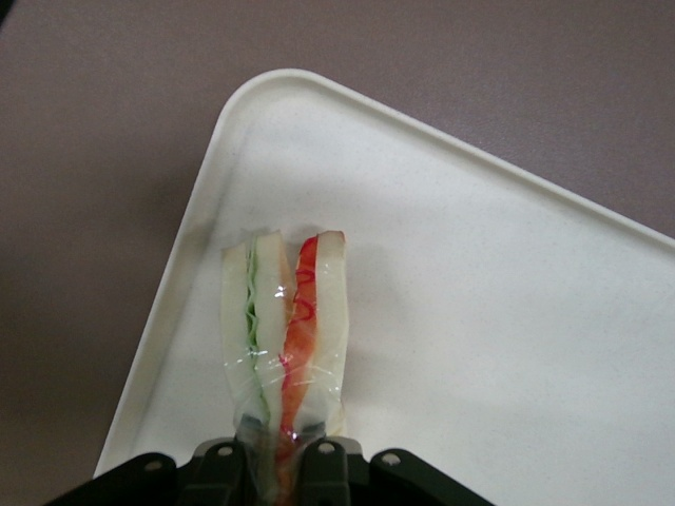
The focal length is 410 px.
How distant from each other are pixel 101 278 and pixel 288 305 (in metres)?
0.117

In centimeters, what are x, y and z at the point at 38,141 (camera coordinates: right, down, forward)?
(-14.4, -5.6, 19.4)

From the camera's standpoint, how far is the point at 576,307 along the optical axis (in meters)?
0.201

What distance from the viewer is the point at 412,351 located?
208mm

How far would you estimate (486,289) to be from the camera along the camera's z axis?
201 millimetres

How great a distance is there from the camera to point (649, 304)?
200 millimetres

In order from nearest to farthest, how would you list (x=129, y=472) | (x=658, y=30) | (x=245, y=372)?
(x=129, y=472), (x=245, y=372), (x=658, y=30)

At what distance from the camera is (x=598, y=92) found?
18.3 centimetres

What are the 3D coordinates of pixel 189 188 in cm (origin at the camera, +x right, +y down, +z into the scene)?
(-7.3, -3.4, 19.6)

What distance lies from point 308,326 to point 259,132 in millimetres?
98

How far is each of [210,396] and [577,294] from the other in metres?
0.194

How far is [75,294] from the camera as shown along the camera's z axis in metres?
0.207

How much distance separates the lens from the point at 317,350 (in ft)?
0.462

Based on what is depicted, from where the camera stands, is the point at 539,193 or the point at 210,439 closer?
the point at 539,193

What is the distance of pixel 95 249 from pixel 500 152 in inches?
7.95

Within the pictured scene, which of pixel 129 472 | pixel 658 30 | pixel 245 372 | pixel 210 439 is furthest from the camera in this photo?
pixel 210 439

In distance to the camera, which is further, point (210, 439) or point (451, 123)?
point (210, 439)

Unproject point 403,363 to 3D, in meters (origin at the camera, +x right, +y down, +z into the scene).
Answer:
(0.032, 0.054, 0.209)

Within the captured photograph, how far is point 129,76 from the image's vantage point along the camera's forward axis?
18.7 centimetres

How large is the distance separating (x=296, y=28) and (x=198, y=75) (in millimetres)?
49

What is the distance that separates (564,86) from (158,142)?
189mm

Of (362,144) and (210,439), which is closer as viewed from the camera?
(362,144)

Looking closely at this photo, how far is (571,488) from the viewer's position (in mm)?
219
